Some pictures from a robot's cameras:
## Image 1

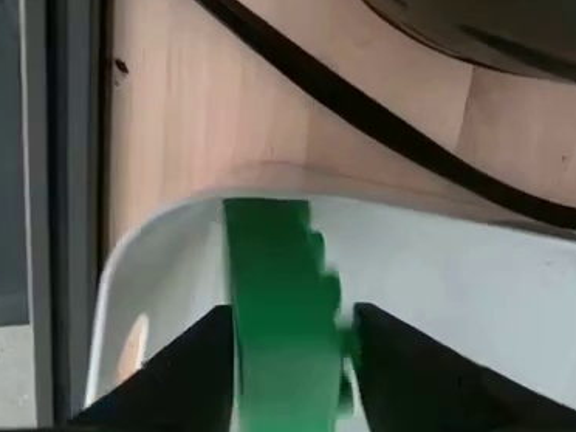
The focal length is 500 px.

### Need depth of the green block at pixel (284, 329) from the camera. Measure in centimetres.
8.6 cm

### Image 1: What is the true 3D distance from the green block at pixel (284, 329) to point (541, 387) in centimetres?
13.9 cm

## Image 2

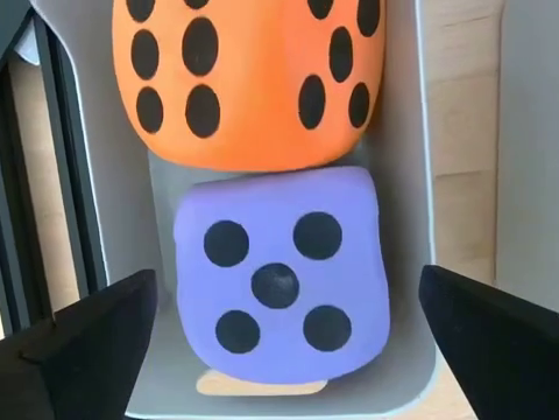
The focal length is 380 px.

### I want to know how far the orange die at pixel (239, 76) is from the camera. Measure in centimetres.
10.8 cm

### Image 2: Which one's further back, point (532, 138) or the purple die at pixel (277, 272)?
point (532, 138)

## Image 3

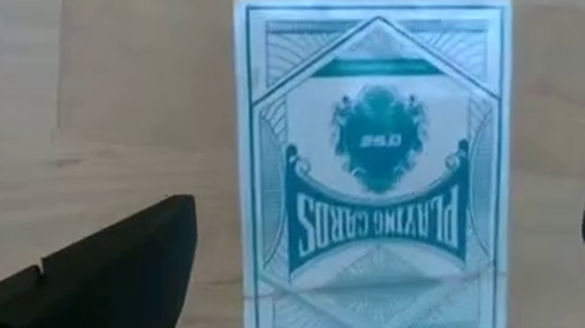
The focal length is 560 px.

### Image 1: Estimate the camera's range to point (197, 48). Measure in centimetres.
15.3 cm

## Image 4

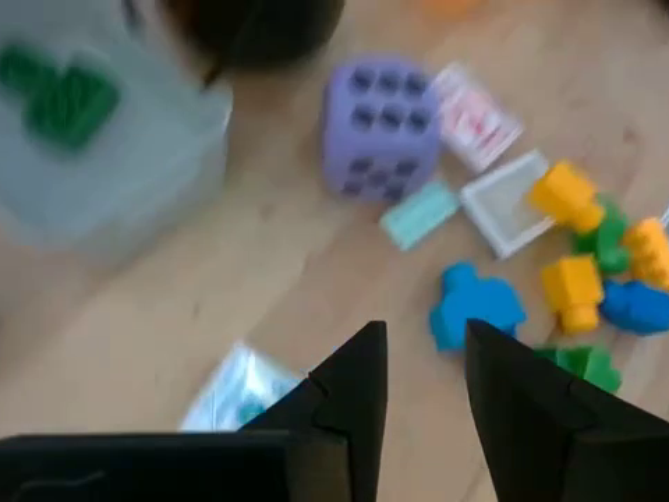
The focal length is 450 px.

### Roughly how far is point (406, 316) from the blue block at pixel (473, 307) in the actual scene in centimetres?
5.2 cm

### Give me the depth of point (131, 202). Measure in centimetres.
26.9 cm

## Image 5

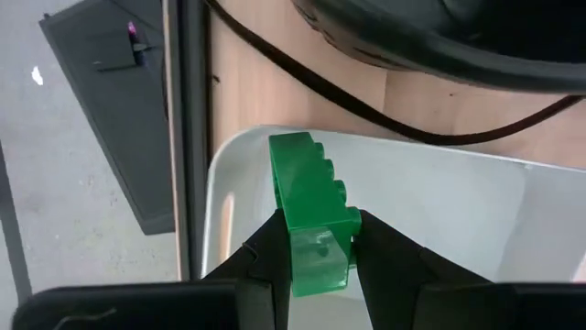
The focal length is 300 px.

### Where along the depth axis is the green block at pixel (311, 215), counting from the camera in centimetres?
8.9 cm

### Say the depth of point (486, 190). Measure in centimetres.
19.8 cm

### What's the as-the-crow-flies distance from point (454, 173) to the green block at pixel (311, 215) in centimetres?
14.7 cm

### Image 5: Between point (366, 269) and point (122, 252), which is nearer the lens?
point (366, 269)

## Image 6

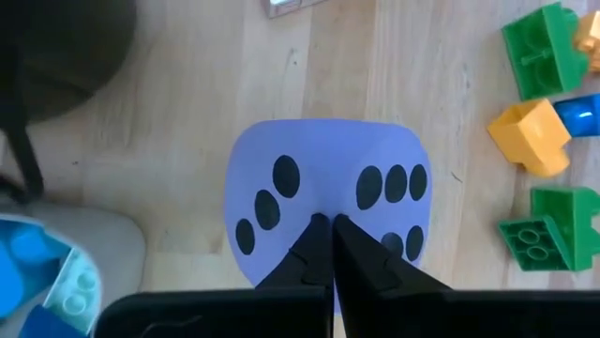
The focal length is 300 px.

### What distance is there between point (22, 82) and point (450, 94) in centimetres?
26.0 cm

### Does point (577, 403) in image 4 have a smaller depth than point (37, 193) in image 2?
yes

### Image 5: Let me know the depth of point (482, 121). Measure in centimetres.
18.7 cm

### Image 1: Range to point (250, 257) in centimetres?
10.1 cm

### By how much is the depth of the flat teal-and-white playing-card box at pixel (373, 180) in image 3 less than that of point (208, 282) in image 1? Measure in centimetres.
3.7 cm

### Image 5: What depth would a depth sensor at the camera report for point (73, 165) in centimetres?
110.7 cm

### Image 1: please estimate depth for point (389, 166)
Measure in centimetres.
16.4 cm

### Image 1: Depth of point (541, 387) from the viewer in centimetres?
18.3 cm

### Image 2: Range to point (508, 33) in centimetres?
18.1 cm

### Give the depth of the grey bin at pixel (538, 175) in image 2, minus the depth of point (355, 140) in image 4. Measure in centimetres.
-13.9 cm

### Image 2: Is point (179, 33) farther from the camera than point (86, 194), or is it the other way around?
point (86, 194)

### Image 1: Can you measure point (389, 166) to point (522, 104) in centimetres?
4.3 cm

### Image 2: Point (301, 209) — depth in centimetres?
12.4 cm

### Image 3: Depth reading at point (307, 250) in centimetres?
13.5 cm

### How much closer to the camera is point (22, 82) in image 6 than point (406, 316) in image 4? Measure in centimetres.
21.9 cm

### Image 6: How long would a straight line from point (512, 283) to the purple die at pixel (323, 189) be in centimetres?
24.3 cm

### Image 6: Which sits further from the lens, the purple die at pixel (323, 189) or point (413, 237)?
point (413, 237)

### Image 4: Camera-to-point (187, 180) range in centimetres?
30.1 cm

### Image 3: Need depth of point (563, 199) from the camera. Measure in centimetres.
15.2 cm

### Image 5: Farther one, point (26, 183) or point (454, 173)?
point (26, 183)

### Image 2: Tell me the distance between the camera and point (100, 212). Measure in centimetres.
15.8 cm

